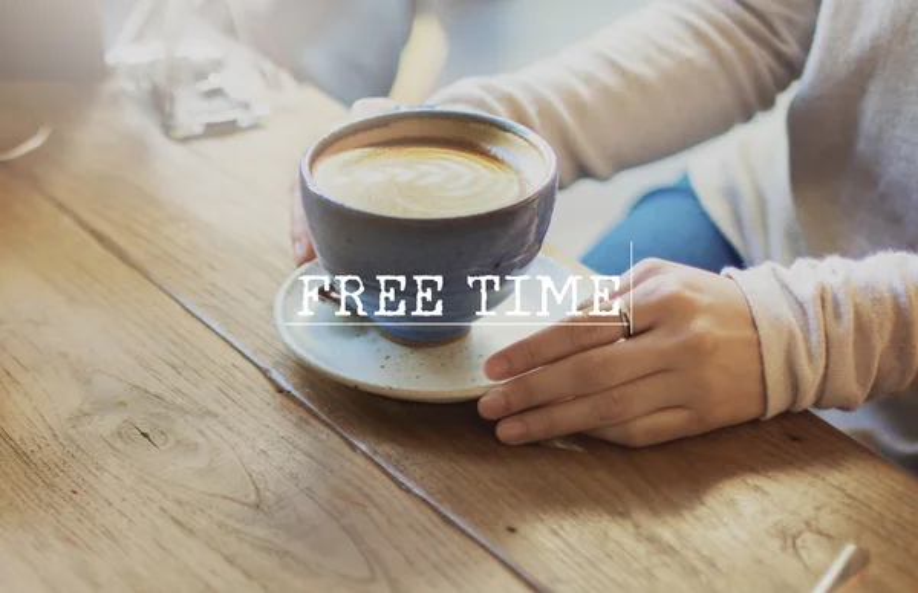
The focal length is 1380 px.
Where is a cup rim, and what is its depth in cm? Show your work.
Position in the image: (432, 113)
Edge pixels: (300, 159), (557, 162)
Span in pixels = sqrt((557 - 300)^2 + (162 - 159)^2) = 257 px
Physical span: about 11.7 cm
Depth = focal length * physical span / span in pixels = 1380 * 11.7 / 257 = 62.8 cm
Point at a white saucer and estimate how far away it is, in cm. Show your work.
Position in the image: (412, 362)
Edge pixels: (292, 350), (589, 295)
Span in pixels = sqrt((589 - 292)^2 + (350 - 295)^2) = 302 px
Physical span: about 13.9 cm
Depth = focal length * physical span / span in pixels = 1380 * 13.9 / 302 = 63.5 cm
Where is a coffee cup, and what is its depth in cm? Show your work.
Position in the image: (426, 216)
Edge pixels: (315, 249), (557, 176)
Span in pixels = sqrt((557 - 315)^2 + (249 - 176)^2) = 253 px
Physical span: about 11.2 cm
Depth = focal length * physical span / span in pixels = 1380 * 11.2 / 253 = 61.1 cm
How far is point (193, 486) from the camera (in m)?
0.568
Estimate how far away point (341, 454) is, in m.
0.587
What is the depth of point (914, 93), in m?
0.778
